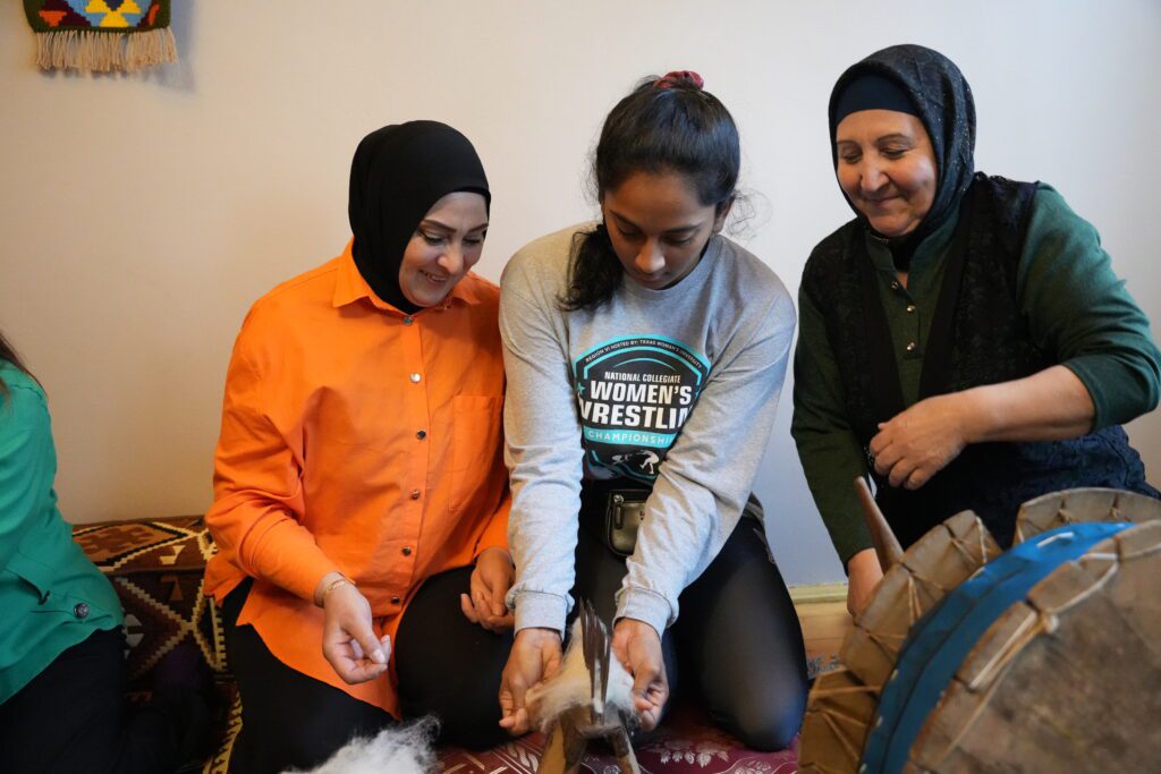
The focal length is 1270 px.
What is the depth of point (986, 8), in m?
1.998
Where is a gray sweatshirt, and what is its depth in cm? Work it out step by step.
Position in the image: (636, 416)
Edges: (564, 628), (713, 238)
Size in pixels = √((713 - 564)² + (628 - 238)²) = 417 px
Actual size ≈ 52.9 cm
Depth = focal length · actual size / size in pixels = 1270 · 52.9 / 417 = 161.1 cm
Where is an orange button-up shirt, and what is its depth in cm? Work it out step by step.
Position in the image: (355, 456)
Edges: (293, 665), (397, 309)
Size in pixels = √((397 - 293)² + (665 - 309)²) = 371 px
Actual size ≈ 47.5 cm
Depth = focal length · actual size / size in pixels = 1270 · 47.5 / 371 = 162.6 cm
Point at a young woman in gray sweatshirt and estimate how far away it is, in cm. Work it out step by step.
Position in the image: (654, 428)
Edges: (640, 85), (654, 725)
Size in pixels = √((654 - 640)² + (725 - 85)²) = 640 px
Actual size ≈ 81.0 cm
Depth = focal length · actual size / size in pixels = 1270 · 81.0 / 640 = 160.7 cm
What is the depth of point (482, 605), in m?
1.608
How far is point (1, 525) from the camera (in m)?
1.518
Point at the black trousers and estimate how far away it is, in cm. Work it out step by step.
Position in the image: (721, 635)
Edges: (589, 510), (803, 712)
Size in pixels = √((803 - 589)² + (712 - 510)²) = 294 px
Actual size ≈ 38.1 cm
Depth = focal length · actual size / size in pixels = 1270 · 38.1 / 294 = 164.6 cm
